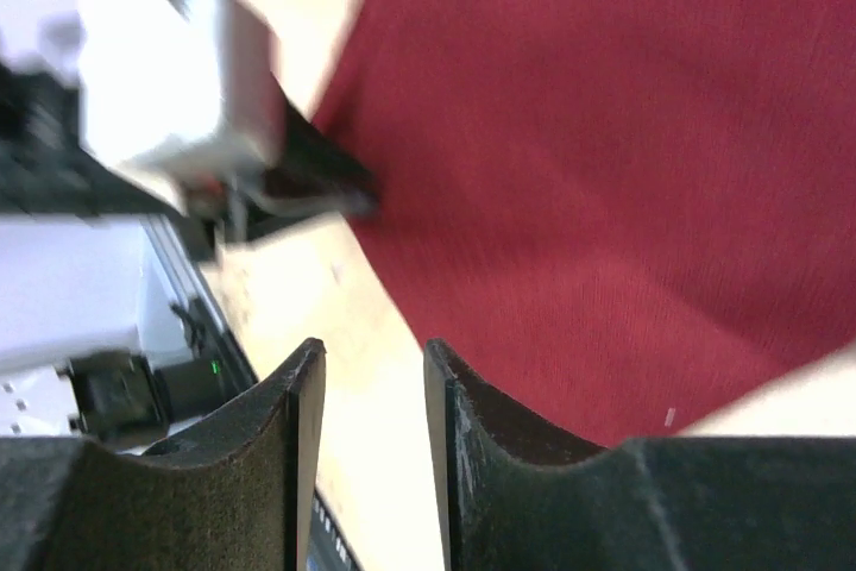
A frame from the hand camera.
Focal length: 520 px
Tell me the sideways distance I'd have to cover to line up with the cloth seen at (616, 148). A rough figure will do.
3 inches to the right
How much approach distance remains between the fingertips and the cloth? A rough figure will do.
3 inches
